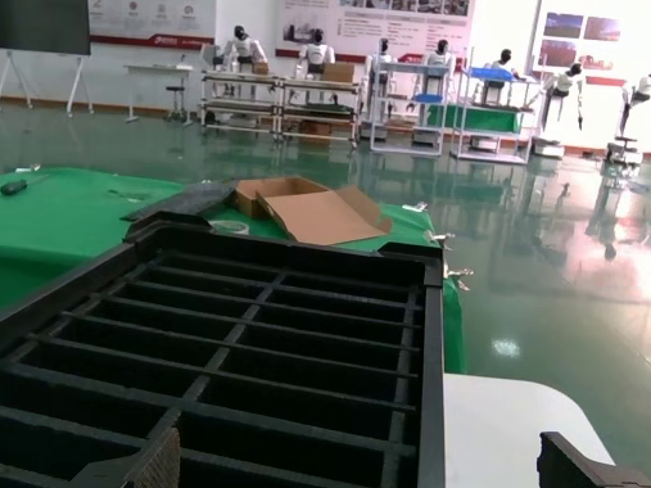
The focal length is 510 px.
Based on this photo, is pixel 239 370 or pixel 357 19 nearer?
pixel 239 370

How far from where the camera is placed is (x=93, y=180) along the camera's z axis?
56.10 inches

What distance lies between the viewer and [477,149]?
678.5 centimetres

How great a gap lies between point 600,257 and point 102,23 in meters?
7.167

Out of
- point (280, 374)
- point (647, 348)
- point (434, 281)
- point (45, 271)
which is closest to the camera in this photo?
point (280, 374)

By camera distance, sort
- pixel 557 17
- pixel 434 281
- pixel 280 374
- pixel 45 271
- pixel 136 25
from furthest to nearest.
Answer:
pixel 136 25, pixel 557 17, pixel 45 271, pixel 434 281, pixel 280 374

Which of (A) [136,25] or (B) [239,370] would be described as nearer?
(B) [239,370]

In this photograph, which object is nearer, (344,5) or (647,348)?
(647,348)

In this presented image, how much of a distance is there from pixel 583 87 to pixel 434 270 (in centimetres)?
689.1

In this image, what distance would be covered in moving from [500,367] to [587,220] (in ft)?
9.355

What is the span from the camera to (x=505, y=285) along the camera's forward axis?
3.077m

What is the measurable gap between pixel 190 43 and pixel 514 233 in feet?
17.954

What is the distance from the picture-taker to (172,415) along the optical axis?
31.9 centimetres

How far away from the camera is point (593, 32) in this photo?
249.53 inches

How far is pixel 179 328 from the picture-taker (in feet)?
1.448

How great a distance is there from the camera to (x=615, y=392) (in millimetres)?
2164

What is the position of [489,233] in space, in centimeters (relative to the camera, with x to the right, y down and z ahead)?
(129.2, -8.7, 394.5)

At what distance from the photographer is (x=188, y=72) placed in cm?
706.1

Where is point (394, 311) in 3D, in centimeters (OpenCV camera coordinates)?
(6.6, 6.4, 48.4)

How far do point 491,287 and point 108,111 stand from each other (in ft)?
21.520

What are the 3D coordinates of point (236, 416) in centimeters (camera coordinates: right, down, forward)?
(-5.7, 11.0, 32.5)

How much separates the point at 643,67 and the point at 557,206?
3125 millimetres

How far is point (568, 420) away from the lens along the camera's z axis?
53.4cm
